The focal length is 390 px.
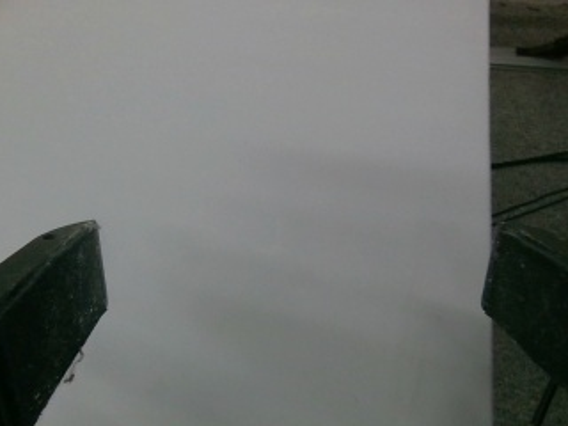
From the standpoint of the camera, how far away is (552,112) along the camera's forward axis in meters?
0.950

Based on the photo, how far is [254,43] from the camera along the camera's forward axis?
192 millimetres

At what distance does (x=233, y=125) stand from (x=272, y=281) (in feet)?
0.241

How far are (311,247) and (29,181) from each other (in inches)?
4.91

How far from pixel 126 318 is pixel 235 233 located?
4.4cm

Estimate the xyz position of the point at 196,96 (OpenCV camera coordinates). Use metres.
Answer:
(-0.040, -0.053, 0.175)

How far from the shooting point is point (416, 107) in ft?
0.507

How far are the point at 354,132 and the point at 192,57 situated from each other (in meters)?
0.097

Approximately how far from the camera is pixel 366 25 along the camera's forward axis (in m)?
0.189

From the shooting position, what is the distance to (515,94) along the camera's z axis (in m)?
0.995

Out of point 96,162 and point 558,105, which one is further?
point 558,105

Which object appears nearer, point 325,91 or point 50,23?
point 325,91

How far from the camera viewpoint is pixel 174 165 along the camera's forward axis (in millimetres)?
153

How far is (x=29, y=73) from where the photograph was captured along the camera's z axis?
0.675ft

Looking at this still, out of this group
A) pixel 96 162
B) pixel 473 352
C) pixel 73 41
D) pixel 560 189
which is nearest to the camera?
pixel 473 352

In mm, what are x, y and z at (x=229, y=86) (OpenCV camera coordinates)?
(-25, -58, 176)

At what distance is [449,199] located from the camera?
5.11 inches

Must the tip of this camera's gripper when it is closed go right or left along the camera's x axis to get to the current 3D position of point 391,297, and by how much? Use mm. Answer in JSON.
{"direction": "right", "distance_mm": 29}

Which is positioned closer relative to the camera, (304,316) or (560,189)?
(304,316)

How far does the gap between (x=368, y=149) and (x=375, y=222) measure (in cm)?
3.2

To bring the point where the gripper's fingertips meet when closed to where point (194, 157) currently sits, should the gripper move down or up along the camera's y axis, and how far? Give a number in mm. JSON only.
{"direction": "up", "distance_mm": 29}

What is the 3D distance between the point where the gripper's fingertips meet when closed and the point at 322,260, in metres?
0.016

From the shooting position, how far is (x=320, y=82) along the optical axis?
17.0 cm

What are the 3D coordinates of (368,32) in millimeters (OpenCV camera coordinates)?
(40, -86, 185)

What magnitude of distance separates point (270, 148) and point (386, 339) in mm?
82

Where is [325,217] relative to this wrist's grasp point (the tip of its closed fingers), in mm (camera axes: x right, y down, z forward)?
(12, -5, 19)

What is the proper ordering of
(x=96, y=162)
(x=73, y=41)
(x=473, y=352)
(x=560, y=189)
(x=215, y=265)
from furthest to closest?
(x=560, y=189)
(x=73, y=41)
(x=96, y=162)
(x=215, y=265)
(x=473, y=352)
